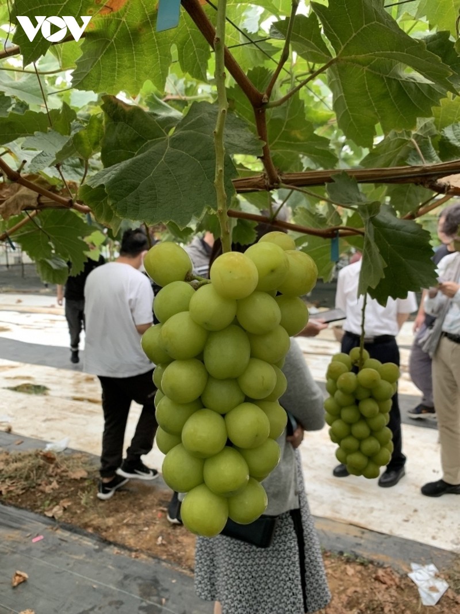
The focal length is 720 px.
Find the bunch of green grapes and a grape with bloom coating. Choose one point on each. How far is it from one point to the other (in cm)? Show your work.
Bunch of green grapes: pixel (222, 372), depth ≈ 45.9 cm
Grape with bloom coating: pixel (233, 275), depth ≈ 43.9 cm
Gap across the image ≈ 6.1 cm
Depth gap = 45.9 − 43.9 = 2.0 cm
Distance = √(gap across the image² + depth gap²) = √(6.1² + 2.0²) = 6.4 cm
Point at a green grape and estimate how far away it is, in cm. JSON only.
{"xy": [204, 511], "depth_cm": 45.6}
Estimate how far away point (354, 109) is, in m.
0.634
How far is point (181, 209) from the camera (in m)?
0.535
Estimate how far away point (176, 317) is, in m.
0.463
